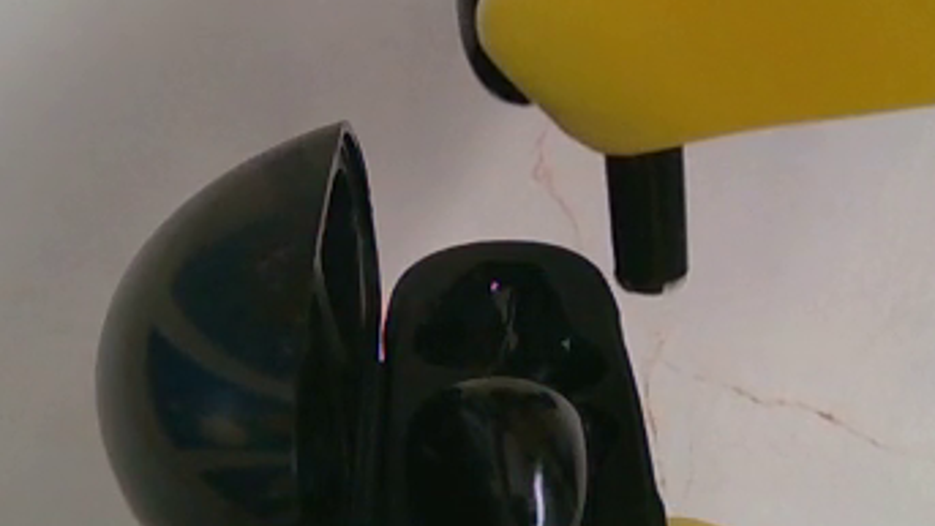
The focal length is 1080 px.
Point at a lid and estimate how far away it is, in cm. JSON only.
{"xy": [235, 380], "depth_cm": 6.3}
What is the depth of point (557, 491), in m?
0.067
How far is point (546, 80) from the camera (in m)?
0.075
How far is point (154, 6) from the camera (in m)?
0.248
